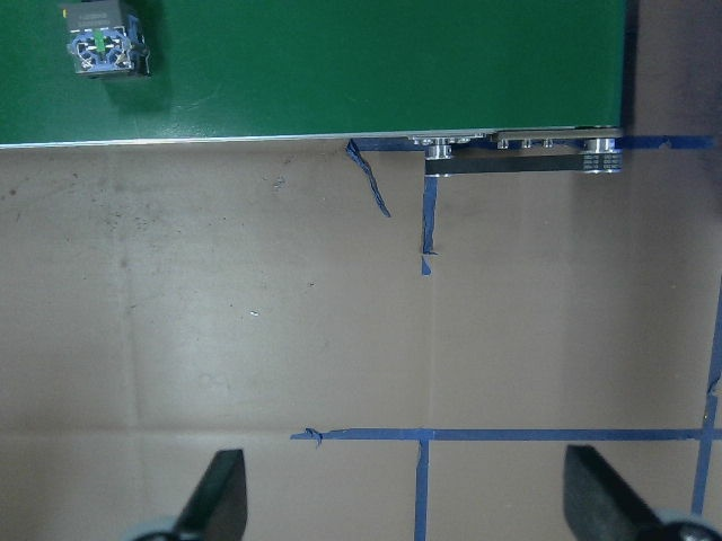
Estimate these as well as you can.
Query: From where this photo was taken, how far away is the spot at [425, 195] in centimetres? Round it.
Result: About 41 cm
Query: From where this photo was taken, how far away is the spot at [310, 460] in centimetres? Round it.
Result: About 45 cm
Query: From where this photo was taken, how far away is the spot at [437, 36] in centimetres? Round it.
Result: About 32 cm
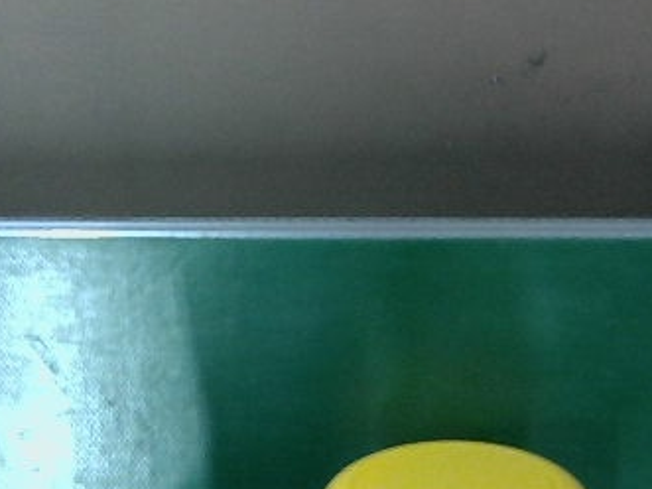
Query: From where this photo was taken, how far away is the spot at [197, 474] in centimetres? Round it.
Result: About 16 cm
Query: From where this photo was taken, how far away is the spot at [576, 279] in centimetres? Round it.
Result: About 15 cm
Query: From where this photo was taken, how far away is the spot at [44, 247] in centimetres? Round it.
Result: About 15 cm
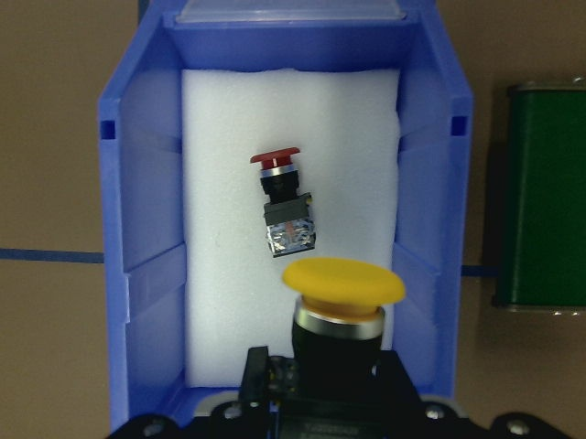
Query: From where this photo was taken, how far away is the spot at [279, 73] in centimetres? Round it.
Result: About 33 cm
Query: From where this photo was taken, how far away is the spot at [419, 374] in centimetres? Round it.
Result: About 27 cm
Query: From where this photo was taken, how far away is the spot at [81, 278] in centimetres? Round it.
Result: About 38 cm
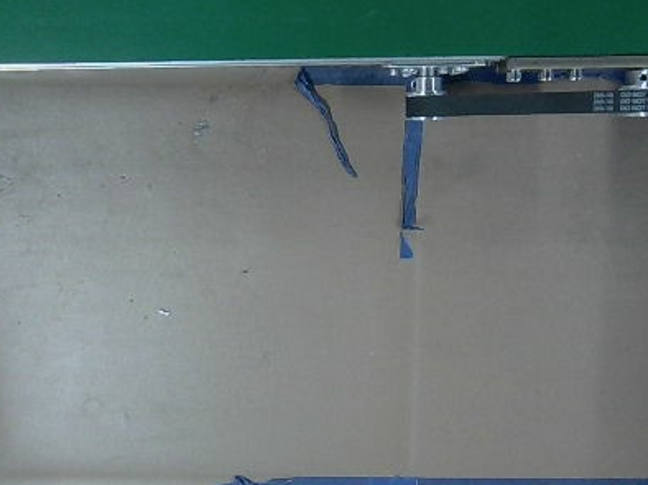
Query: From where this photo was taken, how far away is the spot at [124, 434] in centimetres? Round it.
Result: About 46 cm
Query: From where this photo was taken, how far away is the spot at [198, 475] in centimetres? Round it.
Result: About 46 cm
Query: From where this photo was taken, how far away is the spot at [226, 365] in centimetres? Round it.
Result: About 45 cm
